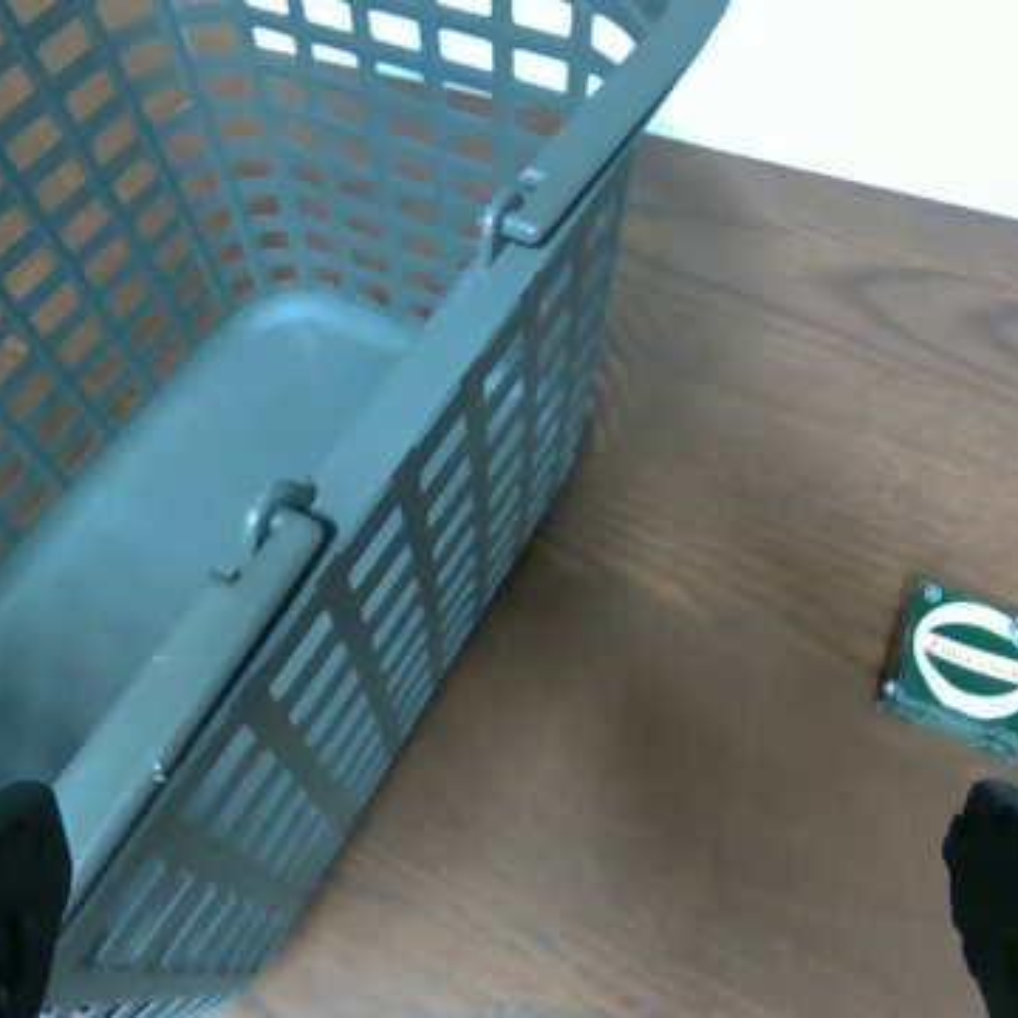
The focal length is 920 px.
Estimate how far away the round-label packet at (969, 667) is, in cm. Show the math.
True span ≈ 6.4 cm
Endpoints: (947, 730), (992, 605)
Apparent span = √((992 - 947)² + (730 - 605)²) = 133 px
Distance = focal length · true span / apparent span = 920 · 6.4 / 133 = 44.3 cm
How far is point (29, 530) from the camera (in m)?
0.476
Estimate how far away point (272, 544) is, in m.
0.192
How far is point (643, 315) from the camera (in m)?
0.577
